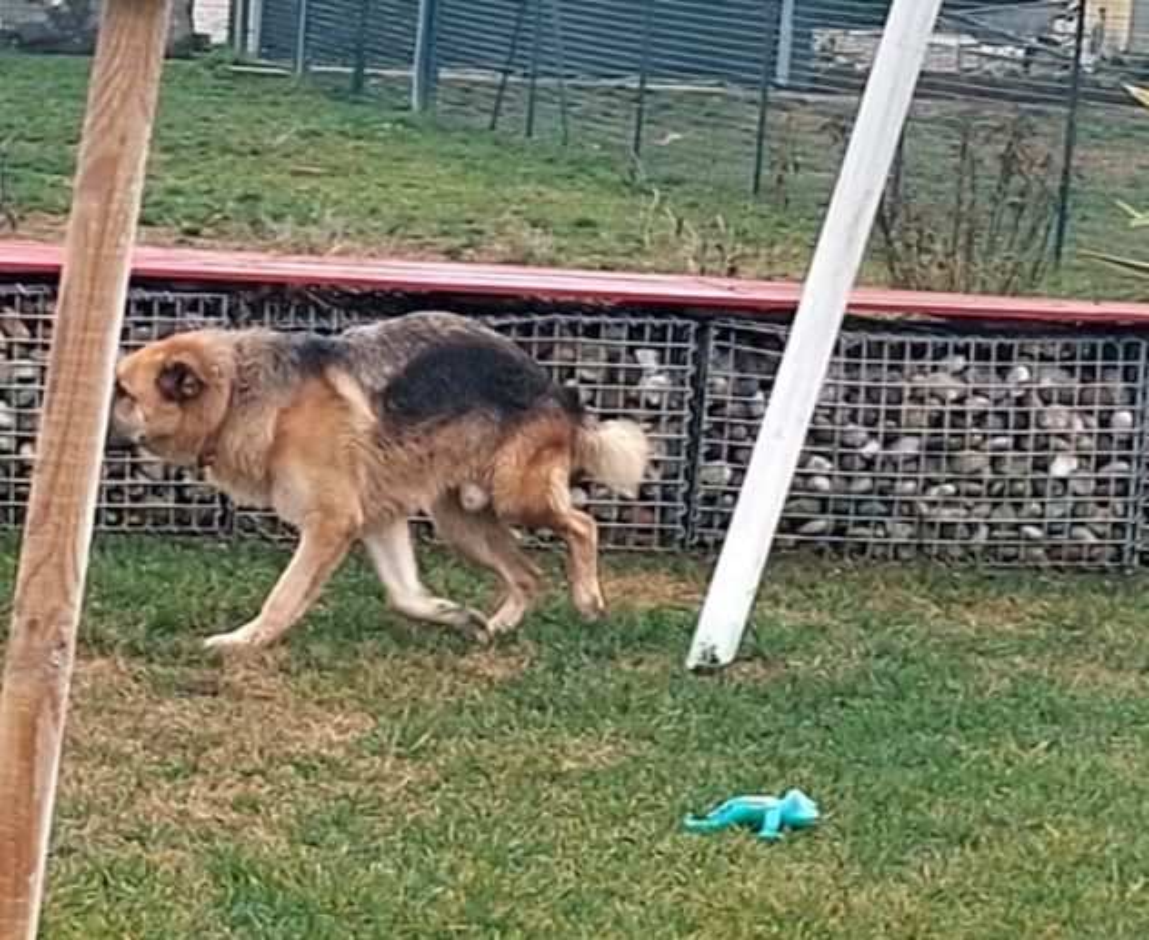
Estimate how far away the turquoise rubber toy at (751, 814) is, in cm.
503.9
